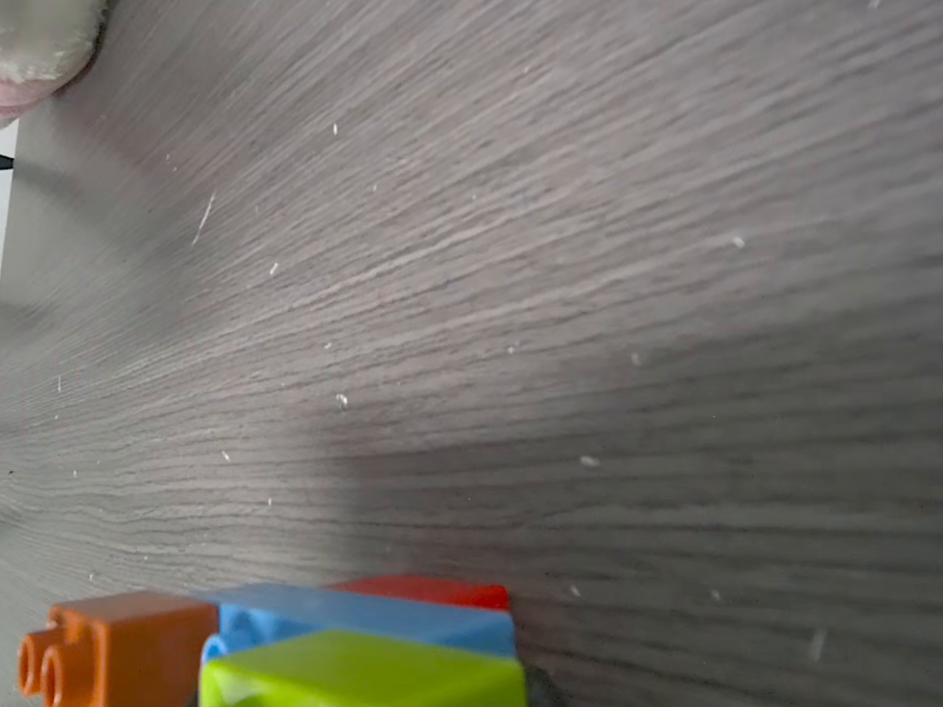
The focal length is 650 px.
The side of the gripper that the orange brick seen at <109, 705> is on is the left.
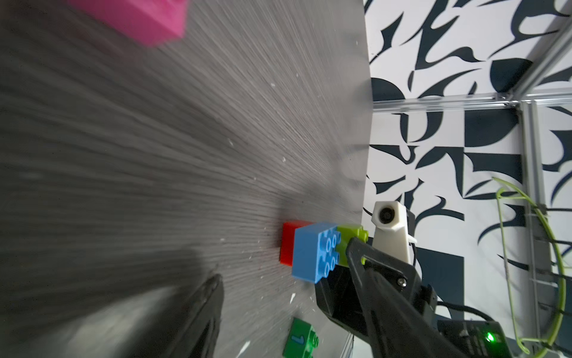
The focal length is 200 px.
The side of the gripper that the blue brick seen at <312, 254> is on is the right.
